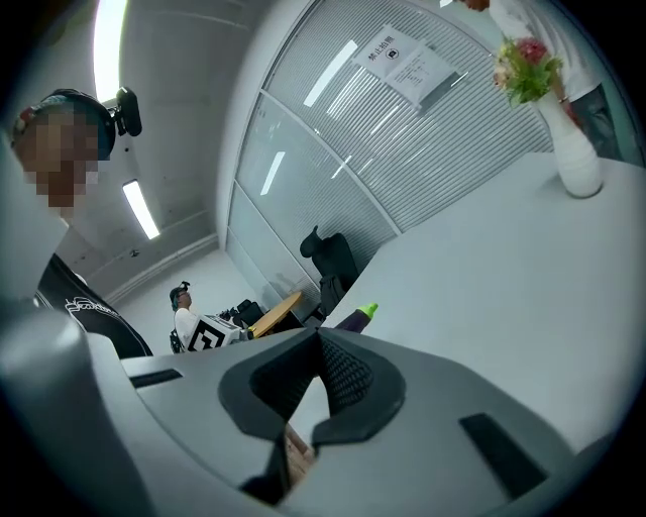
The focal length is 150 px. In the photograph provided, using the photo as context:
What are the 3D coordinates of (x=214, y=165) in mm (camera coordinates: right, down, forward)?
(-1713, -1416, 1933)

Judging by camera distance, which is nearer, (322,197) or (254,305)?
(322,197)

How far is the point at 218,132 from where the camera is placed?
5.002ft

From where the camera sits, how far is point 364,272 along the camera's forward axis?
81.8cm

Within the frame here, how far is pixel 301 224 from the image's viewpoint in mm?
1459

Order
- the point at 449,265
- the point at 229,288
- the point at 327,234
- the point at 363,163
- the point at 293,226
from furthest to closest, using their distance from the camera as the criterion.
the point at 229,288
the point at 293,226
the point at 327,234
the point at 363,163
the point at 449,265

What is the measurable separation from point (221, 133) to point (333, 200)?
1.91 metres

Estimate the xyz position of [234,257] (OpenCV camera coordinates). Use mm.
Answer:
(-1996, 101, 3214)

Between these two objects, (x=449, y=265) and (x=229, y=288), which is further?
(x=229, y=288)

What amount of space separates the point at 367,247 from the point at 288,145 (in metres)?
1.07

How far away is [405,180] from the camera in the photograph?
30.32 inches

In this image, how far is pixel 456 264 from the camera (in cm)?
32.1

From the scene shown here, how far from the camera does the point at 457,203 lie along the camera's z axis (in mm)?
596

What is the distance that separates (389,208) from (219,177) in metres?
2.49

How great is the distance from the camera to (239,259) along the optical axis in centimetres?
302.2

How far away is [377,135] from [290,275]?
179.6 centimetres

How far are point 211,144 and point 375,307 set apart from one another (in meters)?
2.94

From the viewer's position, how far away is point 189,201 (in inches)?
105.96

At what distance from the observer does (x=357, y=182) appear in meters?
0.94

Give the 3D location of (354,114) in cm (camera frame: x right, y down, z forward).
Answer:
(20.2, -85.0, 72.8)

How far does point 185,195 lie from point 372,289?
154.60 inches

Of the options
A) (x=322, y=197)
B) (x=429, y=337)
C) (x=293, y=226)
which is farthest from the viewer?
(x=293, y=226)

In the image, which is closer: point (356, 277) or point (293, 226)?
point (356, 277)
